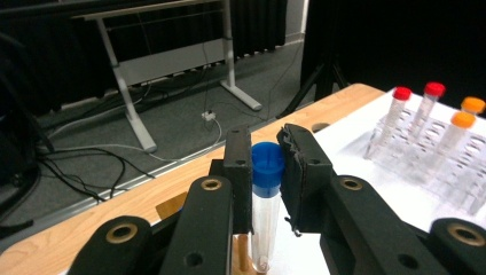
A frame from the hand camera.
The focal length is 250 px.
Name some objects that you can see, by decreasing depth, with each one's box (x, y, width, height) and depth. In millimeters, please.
- black curtain: [0, 0, 287, 115]; 1691 mm
- white power socket: [202, 111, 13, 10]; 1630 mm
- grey metal desk frame: [77, 0, 185, 152]; 1428 mm
- black curtain: [301, 0, 185, 108]; 1192 mm
- test tube with red cap: [408, 81, 38, 60]; 345 mm
- test tube with red cap: [378, 86, 33, 58]; 335 mm
- test tube with orange cap: [431, 111, 45, 63]; 294 mm

